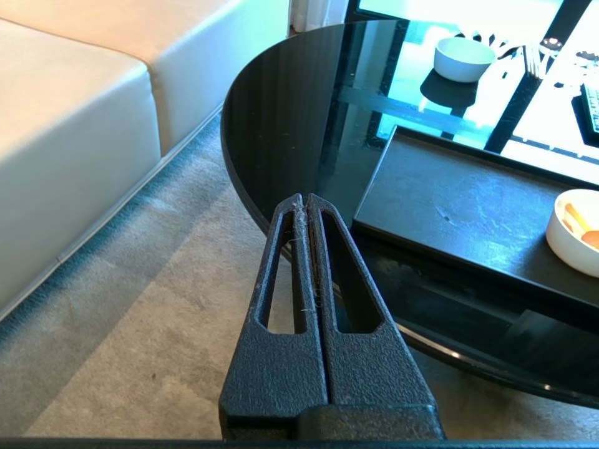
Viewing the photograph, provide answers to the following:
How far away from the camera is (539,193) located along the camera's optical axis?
2.017 ft

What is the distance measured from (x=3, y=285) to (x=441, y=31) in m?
1.11

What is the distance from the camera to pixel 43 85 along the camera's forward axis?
730 millimetres

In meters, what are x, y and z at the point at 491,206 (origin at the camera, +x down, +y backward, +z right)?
(-0.025, -0.585, 0.265)

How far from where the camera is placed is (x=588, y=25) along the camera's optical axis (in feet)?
6.09

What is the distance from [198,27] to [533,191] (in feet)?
2.78

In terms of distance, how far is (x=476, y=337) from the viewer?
441mm

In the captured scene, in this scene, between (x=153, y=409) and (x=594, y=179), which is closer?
(x=594, y=179)

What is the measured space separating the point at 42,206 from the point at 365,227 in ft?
1.89

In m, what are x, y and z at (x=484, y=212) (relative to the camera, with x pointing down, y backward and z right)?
(-0.016, -0.574, 0.250)

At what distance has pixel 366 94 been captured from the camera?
2.576ft

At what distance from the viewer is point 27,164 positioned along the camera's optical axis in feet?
2.08

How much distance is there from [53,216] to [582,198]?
85.4cm

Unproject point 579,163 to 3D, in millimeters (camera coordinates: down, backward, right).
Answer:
(-98, -694, 451)

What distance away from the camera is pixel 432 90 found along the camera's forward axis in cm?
82.3

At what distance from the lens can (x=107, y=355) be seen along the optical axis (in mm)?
817

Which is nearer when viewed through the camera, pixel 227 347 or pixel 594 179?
pixel 594 179

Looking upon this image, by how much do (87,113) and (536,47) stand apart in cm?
102.0

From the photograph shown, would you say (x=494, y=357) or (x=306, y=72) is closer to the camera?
(x=494, y=357)

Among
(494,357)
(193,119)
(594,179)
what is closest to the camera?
(494,357)

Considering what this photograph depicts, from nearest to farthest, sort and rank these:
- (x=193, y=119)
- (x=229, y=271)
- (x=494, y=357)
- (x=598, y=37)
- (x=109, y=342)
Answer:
(x=494, y=357) → (x=109, y=342) → (x=229, y=271) → (x=193, y=119) → (x=598, y=37)

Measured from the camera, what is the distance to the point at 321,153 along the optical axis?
0.64 m

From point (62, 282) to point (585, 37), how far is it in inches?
87.17
